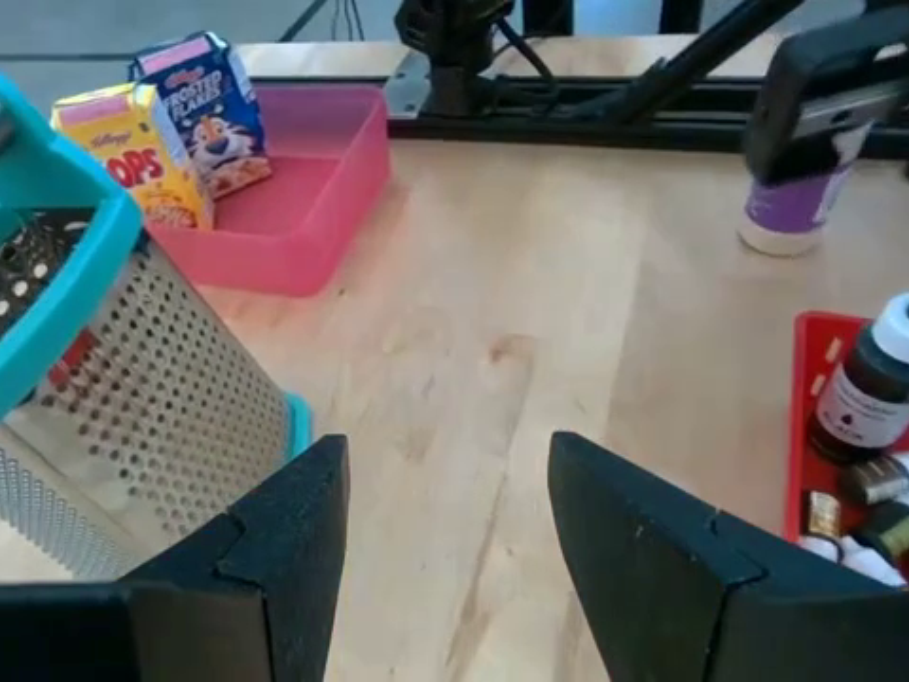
Suppose the grater gets flicked horizontally so it crosses the whole picture before leaving. Does it go right or left?
right
Which side, right or left, should the arm veer to deliberately nudge the grater?
left
